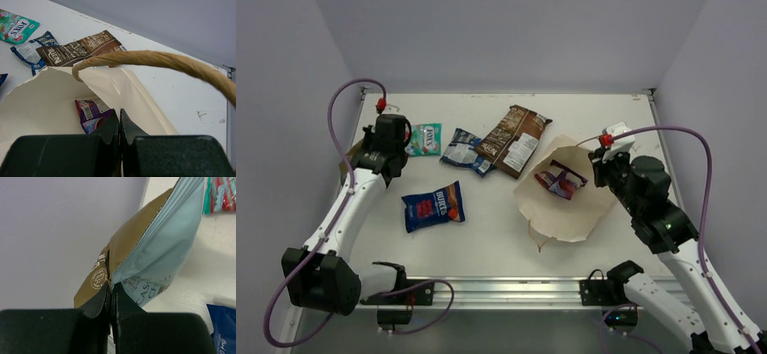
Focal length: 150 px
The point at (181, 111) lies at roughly 495 mm from the camera.
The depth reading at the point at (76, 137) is 34 mm.
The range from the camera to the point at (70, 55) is 465 mm.
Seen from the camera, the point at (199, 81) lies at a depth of 566 mm.
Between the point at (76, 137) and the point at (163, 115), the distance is 476 mm.
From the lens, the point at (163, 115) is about 480 mm away.
